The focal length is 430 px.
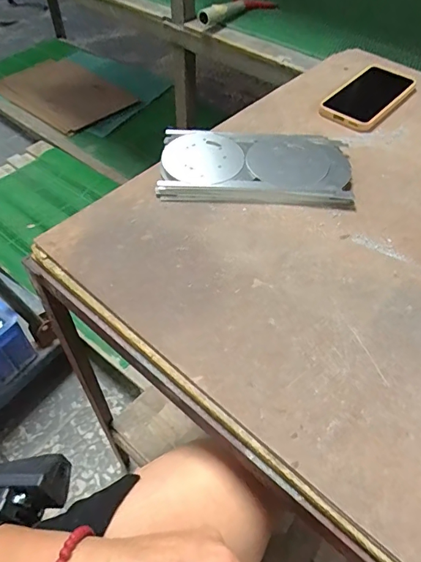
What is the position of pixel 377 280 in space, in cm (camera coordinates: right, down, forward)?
(16.4, -0.1, 42.6)

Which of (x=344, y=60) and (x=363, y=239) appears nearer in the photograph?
(x=363, y=239)

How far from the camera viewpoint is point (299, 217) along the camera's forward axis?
0.479 m

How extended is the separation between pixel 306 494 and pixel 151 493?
0.477 ft

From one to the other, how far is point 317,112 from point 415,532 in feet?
1.653

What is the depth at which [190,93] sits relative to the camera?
1.020 metres

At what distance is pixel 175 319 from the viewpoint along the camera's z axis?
1.281 feet

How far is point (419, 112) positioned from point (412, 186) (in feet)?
0.521

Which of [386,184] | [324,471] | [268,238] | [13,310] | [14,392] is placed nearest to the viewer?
[324,471]

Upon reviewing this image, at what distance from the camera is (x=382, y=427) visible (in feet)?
1.104

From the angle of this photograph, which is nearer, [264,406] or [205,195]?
[264,406]

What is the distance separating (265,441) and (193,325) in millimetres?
117

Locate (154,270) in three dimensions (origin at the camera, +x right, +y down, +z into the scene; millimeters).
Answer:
(-55, -10, 429)

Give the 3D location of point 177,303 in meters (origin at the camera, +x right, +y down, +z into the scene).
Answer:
(-0.030, 0.021, 0.403)

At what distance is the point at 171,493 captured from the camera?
1.250ft

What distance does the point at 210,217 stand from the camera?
1.553ft

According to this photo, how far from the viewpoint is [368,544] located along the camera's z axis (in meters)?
0.295

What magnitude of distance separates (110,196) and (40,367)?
2.516 ft

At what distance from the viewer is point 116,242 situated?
0.450 m

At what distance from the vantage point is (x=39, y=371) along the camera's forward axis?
1119 mm

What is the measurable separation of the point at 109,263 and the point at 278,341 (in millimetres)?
183

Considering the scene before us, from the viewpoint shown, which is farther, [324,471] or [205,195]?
[205,195]

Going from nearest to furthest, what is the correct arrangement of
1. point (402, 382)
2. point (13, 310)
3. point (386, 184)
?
point (402, 382), point (386, 184), point (13, 310)
